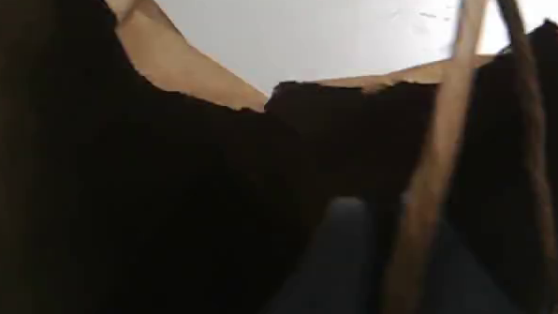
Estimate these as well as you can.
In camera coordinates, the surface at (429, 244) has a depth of 102 mm.
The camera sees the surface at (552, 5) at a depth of 582 mm.
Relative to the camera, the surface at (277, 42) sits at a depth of 579 mm.
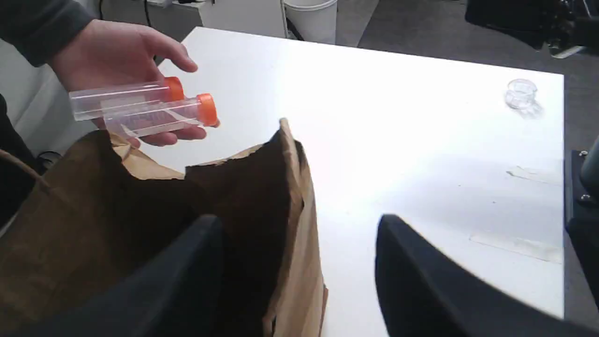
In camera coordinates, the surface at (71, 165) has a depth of 296 mm.
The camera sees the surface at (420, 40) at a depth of 2173 mm.
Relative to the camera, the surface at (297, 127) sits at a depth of 683 mm.
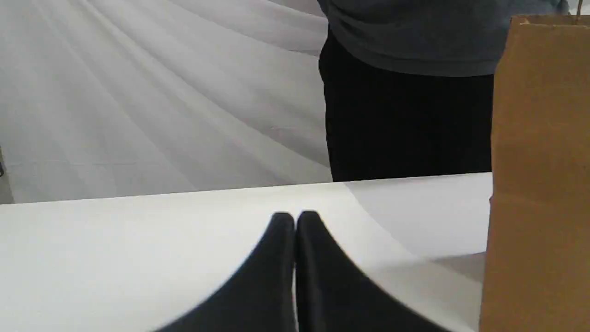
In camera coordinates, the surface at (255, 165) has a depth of 1340 mm.
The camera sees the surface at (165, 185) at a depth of 1346 mm.
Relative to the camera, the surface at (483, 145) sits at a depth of 728 mm.
